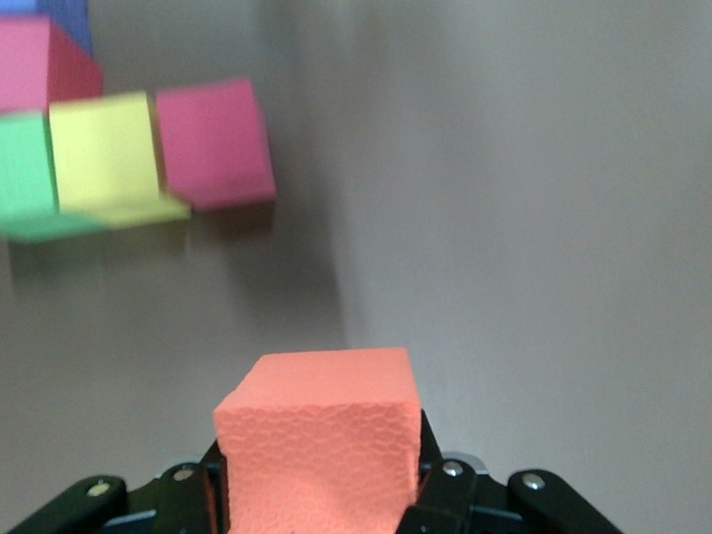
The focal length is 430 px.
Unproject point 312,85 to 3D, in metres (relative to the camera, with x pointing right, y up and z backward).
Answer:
(-0.035, 0.139, -0.324)

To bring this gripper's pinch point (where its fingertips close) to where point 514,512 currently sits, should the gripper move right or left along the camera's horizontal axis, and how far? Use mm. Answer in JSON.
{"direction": "right", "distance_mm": 48}

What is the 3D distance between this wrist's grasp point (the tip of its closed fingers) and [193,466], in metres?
0.06

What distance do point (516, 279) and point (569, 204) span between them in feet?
0.23

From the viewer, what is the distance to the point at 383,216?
319mm

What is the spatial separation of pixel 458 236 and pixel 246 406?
23.5cm

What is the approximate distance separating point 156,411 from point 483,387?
235mm

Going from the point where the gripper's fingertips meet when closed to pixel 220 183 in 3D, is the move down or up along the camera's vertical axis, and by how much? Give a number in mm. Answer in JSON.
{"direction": "up", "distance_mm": 112}

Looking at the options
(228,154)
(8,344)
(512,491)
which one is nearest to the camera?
(512,491)

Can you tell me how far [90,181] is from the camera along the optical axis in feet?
0.81

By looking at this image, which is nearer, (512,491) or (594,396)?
(512,491)

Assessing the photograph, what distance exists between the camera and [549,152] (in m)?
0.33

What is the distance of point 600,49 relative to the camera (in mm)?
332

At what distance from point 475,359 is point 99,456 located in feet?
0.91

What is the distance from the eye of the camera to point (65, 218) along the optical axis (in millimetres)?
272

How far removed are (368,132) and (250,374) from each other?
0.23 metres

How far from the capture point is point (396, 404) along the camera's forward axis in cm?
11.5

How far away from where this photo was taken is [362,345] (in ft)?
1.02

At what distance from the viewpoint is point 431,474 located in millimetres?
110

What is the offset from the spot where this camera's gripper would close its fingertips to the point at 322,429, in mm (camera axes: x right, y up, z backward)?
(1, 16, 48)

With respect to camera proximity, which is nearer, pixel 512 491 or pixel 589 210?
pixel 512 491

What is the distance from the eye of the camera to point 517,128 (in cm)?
32.6

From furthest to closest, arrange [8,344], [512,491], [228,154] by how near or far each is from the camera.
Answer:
[8,344] → [228,154] → [512,491]

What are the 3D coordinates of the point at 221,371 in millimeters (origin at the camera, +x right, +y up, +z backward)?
(-98, -73, -307)

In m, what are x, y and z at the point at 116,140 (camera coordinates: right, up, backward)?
(-0.142, 0.075, -0.250)

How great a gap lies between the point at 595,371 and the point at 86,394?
36.9 centimetres
